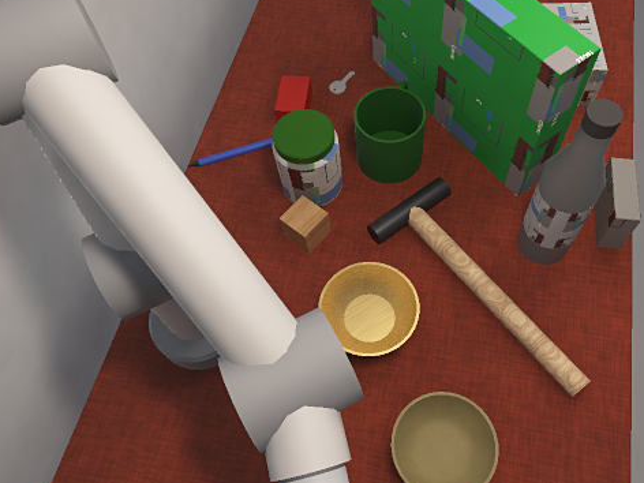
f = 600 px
<question>Depth to the block located at (292,94), please. Use centimeters. Just the number.</question>
<answer>80.0</answer>
<question>Which is at less depth: the pen located at (233,153) or the bowl located at (370,307)?</question>
<answer>bowl</answer>
<question>the box located at (617,205) further than 100 cm from cam</question>
<answer>no</answer>
<question>What's the z-distance of the surface at (161,336) from the camera? Use centimeters. Just the number.</question>
<answer>64.6</answer>
<question>What distance separates the surface at (381,382) from the camera? Use centimeters. Just the number.</question>
<answer>63.3</answer>
